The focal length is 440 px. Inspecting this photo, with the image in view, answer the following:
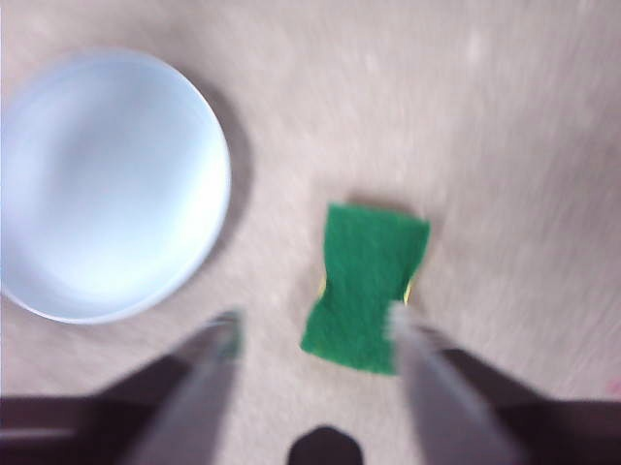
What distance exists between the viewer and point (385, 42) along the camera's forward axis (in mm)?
339

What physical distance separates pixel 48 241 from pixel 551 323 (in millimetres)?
369

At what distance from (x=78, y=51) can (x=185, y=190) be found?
0.164m

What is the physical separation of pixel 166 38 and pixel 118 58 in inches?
1.92

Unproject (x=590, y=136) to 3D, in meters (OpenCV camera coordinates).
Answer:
(0.191, -0.067, 0.309)

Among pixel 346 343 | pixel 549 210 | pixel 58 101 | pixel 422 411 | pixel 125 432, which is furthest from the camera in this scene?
pixel 58 101

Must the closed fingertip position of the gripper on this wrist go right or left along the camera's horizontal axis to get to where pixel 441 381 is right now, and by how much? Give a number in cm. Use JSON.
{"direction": "right", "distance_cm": 2.6}

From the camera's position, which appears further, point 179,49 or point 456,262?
point 179,49

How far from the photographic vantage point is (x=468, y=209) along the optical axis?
311 millimetres

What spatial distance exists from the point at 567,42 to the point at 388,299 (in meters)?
0.233

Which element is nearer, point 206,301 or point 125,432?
point 125,432

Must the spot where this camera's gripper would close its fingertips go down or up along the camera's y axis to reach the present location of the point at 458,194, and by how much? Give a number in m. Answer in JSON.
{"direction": "up", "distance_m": 0.052}

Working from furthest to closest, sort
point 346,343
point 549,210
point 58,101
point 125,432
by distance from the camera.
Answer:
point 58,101, point 549,210, point 346,343, point 125,432

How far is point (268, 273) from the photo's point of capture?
1.052 feet

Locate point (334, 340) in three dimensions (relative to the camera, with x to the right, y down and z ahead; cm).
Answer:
(1.0, 6.9, 27.6)

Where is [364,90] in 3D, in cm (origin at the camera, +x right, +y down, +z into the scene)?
(3.5, -10.8, 33.6)

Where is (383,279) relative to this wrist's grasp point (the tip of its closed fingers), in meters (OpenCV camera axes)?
(0.042, 0.005, 0.144)

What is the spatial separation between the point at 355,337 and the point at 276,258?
86mm

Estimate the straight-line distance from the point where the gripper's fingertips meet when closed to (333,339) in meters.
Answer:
0.149

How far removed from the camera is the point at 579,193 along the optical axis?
11.94 inches

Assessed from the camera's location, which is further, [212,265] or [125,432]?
[212,265]

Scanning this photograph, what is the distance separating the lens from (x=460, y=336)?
0.297 meters

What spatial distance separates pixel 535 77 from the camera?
32.1 cm

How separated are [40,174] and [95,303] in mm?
116

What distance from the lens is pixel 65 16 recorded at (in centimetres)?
38.0

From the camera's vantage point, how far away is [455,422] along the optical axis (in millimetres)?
87

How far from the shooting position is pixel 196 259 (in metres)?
0.309
